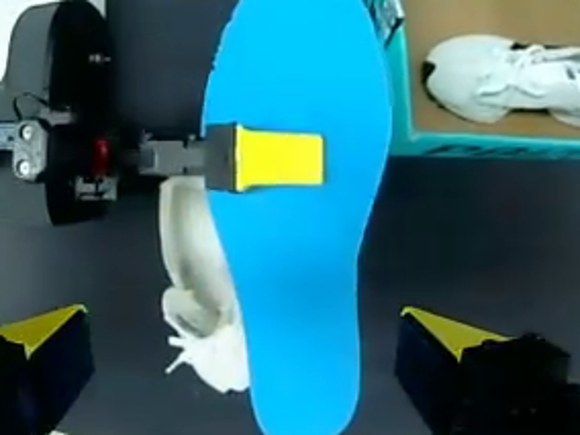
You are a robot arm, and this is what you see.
Depth to the point at 168,172, please. Answer in a sentence. -> It's roughly 17.3 centimetres from the lens.
whats closer to the camera the point at 19,350 or the point at 476,7
Answer in a sentence. -> The point at 19,350 is the nearer one.
Between the point at 19,350 and the point at 393,331, what's the distance? Tell me briefly. -> Around 52.0 centimetres.
Is distance camera to the point at 197,97 smaller than 20 centimetres? (Y/N) -> N
Please tell me the depth of the point at 393,331 as seen from the camera. Tell me briefly. -> Roughly 54.3 centimetres.
From where this photo was taken, how far away is the point at 568,315? Answer in a sentence. -> It's roughly 54.1 centimetres from the lens.
